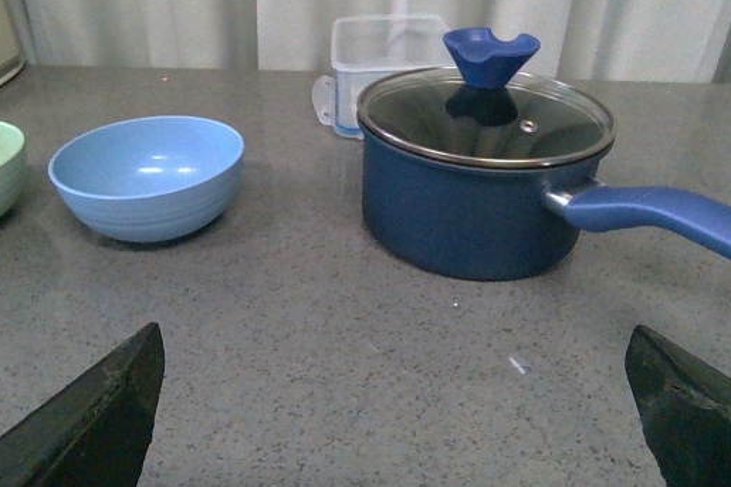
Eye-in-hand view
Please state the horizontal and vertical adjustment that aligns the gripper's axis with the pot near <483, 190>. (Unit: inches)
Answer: Right 2.9 in; down 3.2 in
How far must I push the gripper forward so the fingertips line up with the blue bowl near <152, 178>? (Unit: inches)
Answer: Approx. 13.1 in
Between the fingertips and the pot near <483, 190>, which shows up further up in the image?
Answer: The pot near <483, 190>
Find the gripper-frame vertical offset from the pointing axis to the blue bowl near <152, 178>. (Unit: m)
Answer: Down 0.135 m
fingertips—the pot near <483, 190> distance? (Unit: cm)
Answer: Approx. 23.8 cm
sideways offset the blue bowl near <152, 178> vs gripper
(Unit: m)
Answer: Left 0.158 m
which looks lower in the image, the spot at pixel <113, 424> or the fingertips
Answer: The spot at pixel <113, 424>
